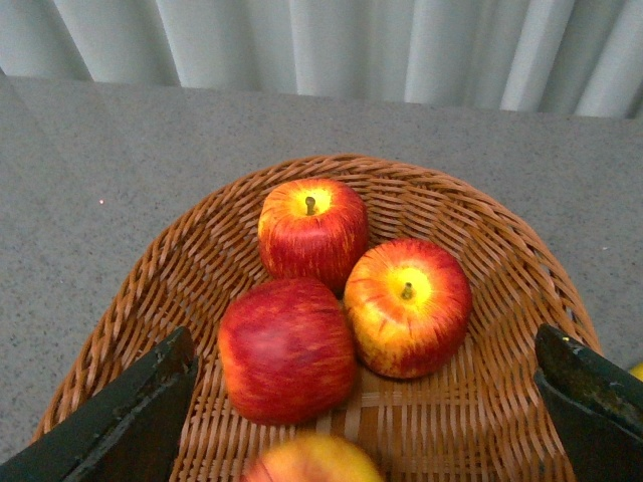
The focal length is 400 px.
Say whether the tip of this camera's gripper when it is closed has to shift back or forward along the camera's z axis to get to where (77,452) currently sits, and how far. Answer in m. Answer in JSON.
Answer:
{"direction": "back", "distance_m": 0.042}

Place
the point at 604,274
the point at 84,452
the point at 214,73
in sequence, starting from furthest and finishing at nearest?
1. the point at 214,73
2. the point at 604,274
3. the point at 84,452

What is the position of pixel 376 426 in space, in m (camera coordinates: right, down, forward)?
(0.030, 0.097, 0.217)

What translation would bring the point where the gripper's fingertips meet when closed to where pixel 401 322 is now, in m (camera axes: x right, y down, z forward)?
(0.029, 0.014, 0.086)

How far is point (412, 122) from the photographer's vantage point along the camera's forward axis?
448mm

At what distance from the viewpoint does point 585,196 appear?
34.6cm

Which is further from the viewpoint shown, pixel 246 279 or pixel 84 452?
pixel 246 279

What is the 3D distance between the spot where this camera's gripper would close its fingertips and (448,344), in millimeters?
110

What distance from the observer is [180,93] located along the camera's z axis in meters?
0.527

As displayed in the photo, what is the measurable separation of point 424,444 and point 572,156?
1.062 ft

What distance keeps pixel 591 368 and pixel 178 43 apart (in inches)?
21.33

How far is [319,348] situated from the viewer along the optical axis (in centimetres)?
17.5

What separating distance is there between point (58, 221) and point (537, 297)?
0.389 meters

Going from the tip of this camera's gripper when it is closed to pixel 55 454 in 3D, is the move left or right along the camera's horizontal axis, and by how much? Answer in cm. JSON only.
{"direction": "left", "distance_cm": 4.9}

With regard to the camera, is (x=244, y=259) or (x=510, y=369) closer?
(x=510, y=369)

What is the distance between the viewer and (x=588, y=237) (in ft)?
1.025

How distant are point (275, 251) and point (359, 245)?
1.88 inches

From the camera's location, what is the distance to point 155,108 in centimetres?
50.2

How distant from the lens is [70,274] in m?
0.317

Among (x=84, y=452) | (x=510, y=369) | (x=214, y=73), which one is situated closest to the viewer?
(x=84, y=452)

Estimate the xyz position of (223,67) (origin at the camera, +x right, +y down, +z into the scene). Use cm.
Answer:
(-12.5, -23.0, 51.3)

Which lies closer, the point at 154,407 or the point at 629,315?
the point at 154,407

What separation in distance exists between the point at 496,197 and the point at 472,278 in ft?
0.432

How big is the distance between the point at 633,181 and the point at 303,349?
0.356 meters

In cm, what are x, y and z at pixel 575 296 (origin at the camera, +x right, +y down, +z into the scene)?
(12.6, 2.5, 19.7)

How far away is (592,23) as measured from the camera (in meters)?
0.395

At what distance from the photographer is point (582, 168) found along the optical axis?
0.373 metres
